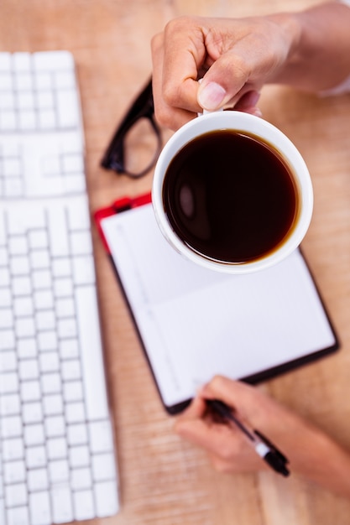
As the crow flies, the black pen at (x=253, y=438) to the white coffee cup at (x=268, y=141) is 240 millimetres.
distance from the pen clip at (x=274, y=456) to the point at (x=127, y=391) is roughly 124 millimetres
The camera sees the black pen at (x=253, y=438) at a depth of 606 millimetres.
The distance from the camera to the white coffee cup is 492 millimetres.
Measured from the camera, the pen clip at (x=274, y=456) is 581 millimetres away.
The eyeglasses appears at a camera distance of 635 millimetres.
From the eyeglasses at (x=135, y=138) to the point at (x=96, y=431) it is 233 millimetres.
